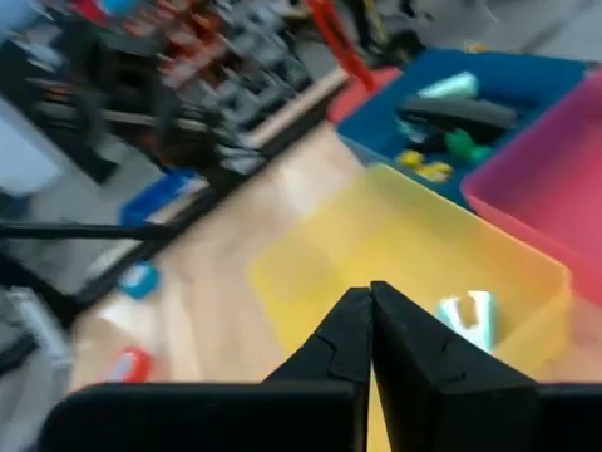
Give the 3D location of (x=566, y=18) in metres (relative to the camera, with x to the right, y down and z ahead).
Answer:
(1.474, -1.154, 2.141)

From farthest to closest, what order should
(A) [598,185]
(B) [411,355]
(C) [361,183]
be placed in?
(C) [361,183] → (A) [598,185] → (B) [411,355]

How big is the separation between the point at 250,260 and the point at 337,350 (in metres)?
0.514

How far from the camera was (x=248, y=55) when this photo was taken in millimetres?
2262

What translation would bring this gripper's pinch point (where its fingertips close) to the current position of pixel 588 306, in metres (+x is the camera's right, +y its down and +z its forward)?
(0.190, 0.039, 0.169)

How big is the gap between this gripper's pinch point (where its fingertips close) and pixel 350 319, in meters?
0.030

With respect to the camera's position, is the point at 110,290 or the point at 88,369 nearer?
the point at 88,369

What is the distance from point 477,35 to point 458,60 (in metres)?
2.493

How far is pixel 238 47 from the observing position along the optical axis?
2.228m

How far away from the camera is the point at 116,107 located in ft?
1.609

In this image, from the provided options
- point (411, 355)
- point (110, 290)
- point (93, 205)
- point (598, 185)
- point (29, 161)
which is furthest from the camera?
point (29, 161)

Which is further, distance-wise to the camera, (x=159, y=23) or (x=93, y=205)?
(x=93, y=205)

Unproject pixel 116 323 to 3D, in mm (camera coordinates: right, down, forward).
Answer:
(-294, 155, 665)

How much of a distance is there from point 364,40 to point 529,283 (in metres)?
2.628

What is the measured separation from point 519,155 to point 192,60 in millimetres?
2195

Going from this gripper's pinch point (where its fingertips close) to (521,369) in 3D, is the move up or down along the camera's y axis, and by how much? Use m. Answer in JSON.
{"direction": "down", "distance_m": 0.075}

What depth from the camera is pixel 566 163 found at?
369mm

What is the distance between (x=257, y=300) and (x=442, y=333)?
0.442 meters

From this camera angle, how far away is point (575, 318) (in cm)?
27.7

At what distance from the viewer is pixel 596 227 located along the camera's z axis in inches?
12.41

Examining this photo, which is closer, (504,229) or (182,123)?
(504,229)

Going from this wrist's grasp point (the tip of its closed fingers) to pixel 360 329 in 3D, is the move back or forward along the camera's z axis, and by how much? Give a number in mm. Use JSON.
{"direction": "back", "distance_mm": 33}

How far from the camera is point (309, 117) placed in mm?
768

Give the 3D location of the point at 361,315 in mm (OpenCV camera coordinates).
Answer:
(12, 18, 82)

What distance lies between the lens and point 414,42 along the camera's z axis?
0.729m

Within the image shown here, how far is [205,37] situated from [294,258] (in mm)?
2114

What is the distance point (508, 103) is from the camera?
0.476m
